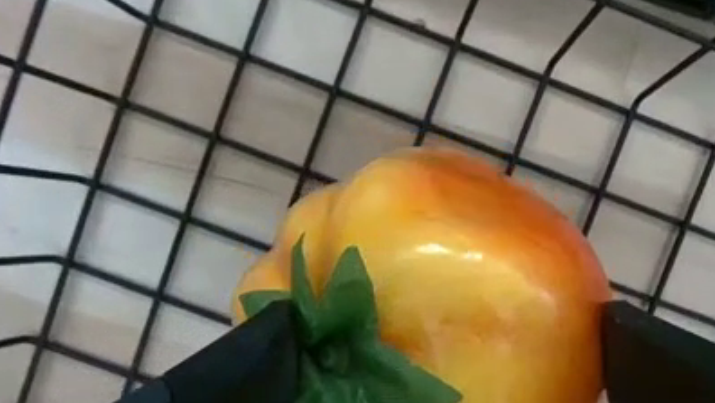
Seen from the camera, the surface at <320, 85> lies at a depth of 17.5 cm.
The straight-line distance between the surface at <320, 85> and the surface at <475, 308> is 10.0 cm.
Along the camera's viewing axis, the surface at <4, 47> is 18.3 cm out.
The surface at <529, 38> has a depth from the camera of 17.2 cm.
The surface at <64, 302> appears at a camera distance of 18.2 cm.
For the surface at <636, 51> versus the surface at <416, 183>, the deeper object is the surface at <636, 51>.
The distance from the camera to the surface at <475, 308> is 9.4 cm.
